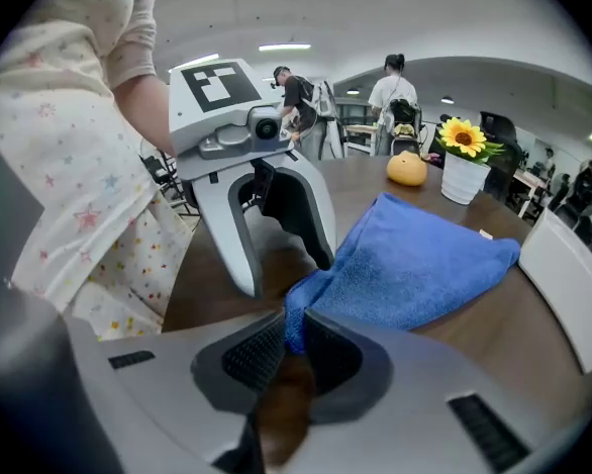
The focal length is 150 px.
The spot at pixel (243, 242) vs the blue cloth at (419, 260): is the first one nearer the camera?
Yep

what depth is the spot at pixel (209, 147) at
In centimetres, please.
The spot at pixel (209, 147) is at a depth of 9.7 centimetres.

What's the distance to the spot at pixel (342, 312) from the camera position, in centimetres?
From the viewpoint of this photo, the spot at pixel (342, 312) is 13.0 centimetres away.

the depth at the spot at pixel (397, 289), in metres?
The depth of the spot at pixel (397, 289) is 0.127 metres.

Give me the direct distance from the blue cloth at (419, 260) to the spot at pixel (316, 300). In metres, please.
From the blue cloth at (419, 260) to the spot at pixel (316, 300) it is 0.129 metres.

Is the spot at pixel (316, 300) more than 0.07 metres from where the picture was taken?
Yep

